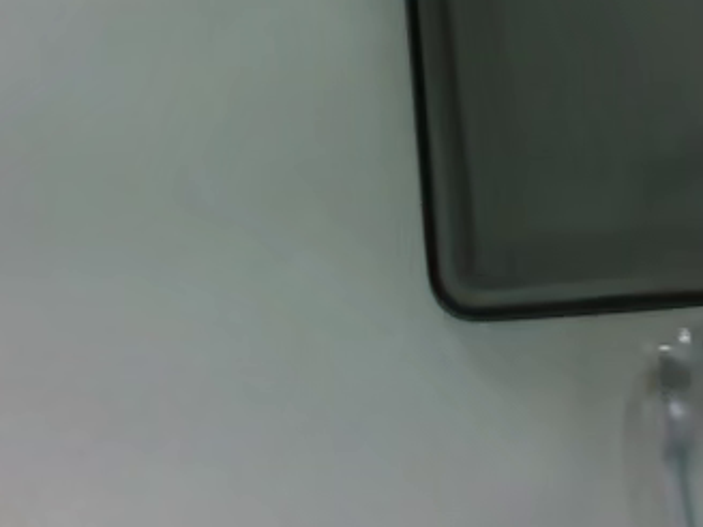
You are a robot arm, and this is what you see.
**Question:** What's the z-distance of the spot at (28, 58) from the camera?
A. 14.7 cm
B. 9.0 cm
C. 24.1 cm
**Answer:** C

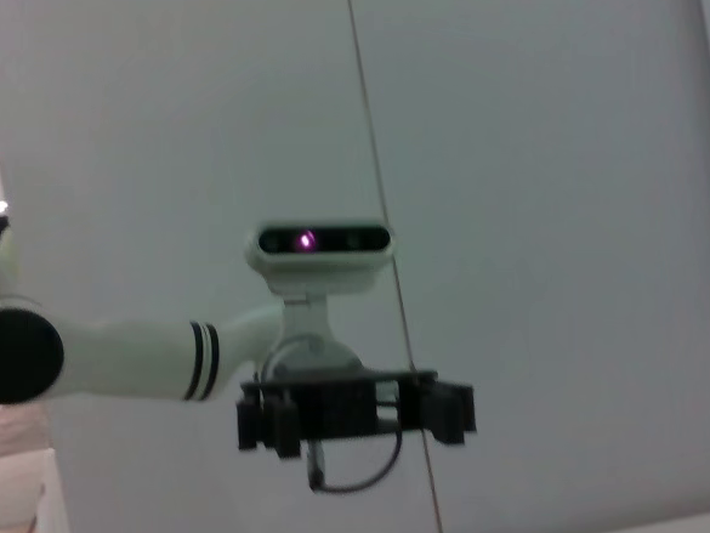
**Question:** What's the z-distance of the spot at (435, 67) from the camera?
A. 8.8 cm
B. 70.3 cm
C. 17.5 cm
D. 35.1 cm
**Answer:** B

